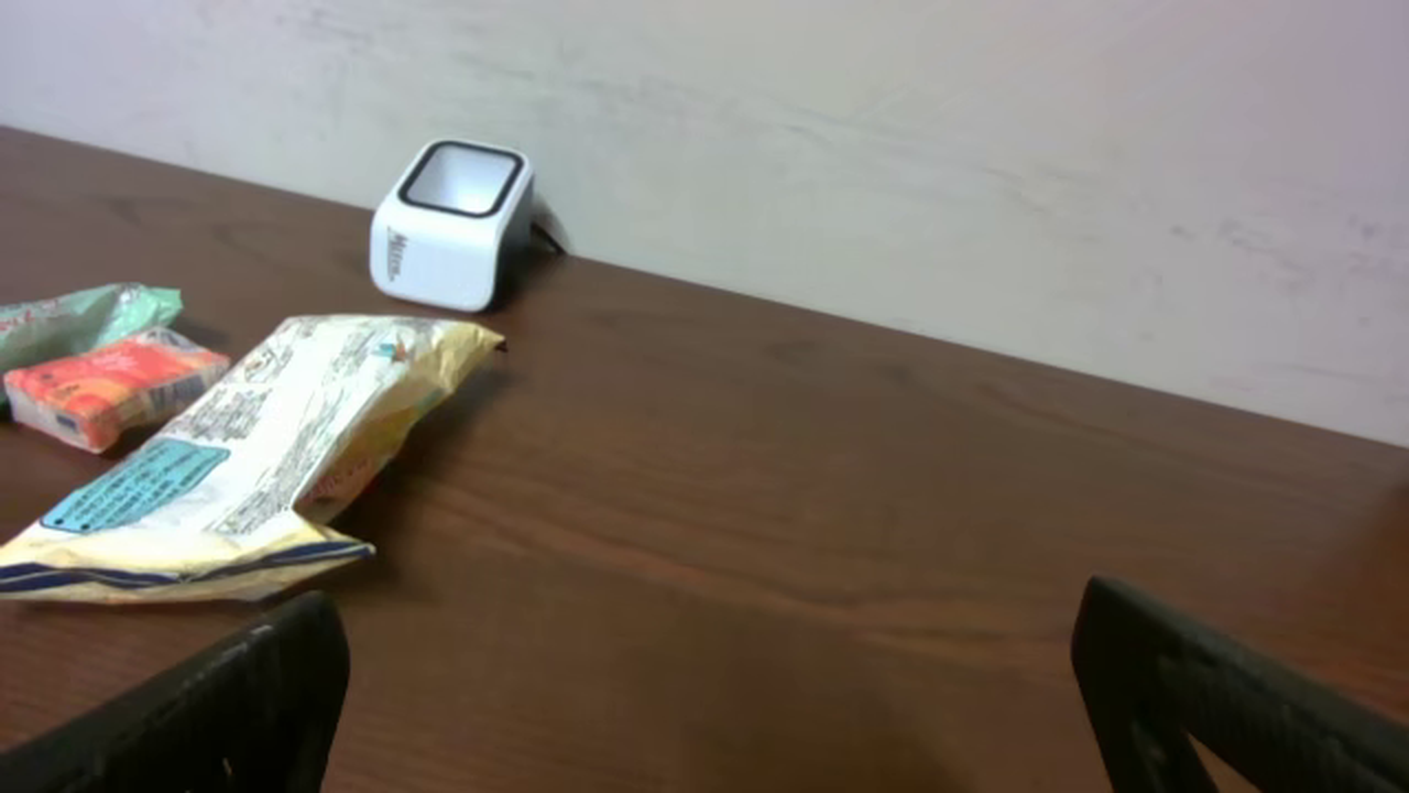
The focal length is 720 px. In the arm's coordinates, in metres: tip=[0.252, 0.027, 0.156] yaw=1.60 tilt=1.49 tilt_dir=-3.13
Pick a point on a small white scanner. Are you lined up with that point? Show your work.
Small white scanner: pixel (452, 219)
Going straight down, the gripper lands: below the image
Gap right in the image ~ -0.158 m
Gap up in the image ~ 0.413 m
Image right, in the arm's axes = (cos(yaw), sin(yaw)) = (cos(1.60), sin(1.60)) = (-0.029, 1.000)
Image up, in the arm's axes = (-sin(yaw), cos(yaw)) = (-1.000, -0.029)
Move = gap right * image right + gap up * image up = -0.158 * (-0.029, 1.000) + 0.413 * (-1.000, -0.029) = (-0.408, -0.170) m
Goal = tip + move = (0.252, 0.027) + (-0.408, -0.170) = (-0.156, -0.143) m
Distance to move = sqrt((-0.408)**2 + (-0.170)**2) = 0.442 m
Lined up (within 0.02 m)? 0.442 >= 0.02, so no
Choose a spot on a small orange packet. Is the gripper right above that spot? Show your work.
Small orange packet: pixel (91, 395)
Going straight down, the gripper lands: below the image
Gap right in the image ~ -0.255 m
Gap up in the image ~ 0.207 m
Image right, in the arm's axes = (cos(yaw), sin(yaw)) = (cos(1.60), sin(1.60)) = (-0.029, 1.000)
Image up, in the arm's axes = (-sin(yaw), cos(yaw)) = (-1.000, -0.029)
Move = gap right * image right + gap up * image up = -0.255 * (-0.029, 1.000) + 0.207 * (-1.000, -0.029) = (-0.200, -0.261) m
Goal = tip + move = (0.252, 0.027) + (-0.200, -0.261) = (0.052, -0.234) m
Distance to move = sqrt((-0.200)**2 + (-0.261)**2) = 0.329 m
Lined up (within 0.02 m)? 0.329 >= 0.02, so no
